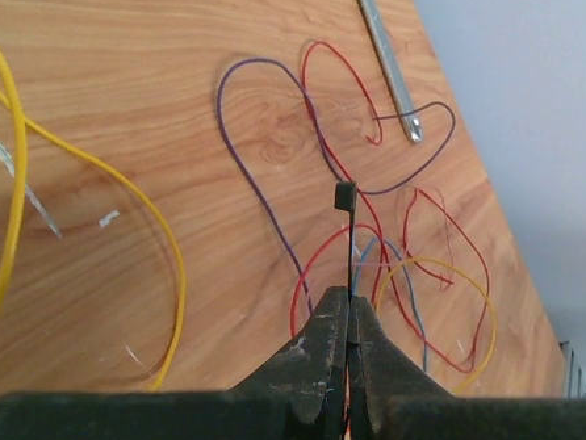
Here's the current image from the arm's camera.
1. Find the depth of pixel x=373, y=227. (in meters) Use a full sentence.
From the viewpoint of this photo, pixel x=373, y=227 is 0.329 meters away.
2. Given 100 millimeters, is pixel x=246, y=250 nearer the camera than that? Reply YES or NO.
NO
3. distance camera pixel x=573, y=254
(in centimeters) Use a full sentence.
The camera is separated from pixel x=573, y=254 by 64.7 centimeters.
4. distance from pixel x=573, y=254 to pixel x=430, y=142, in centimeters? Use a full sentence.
The straight-line distance between pixel x=573, y=254 and pixel x=430, y=142 is 32.0 centimeters.
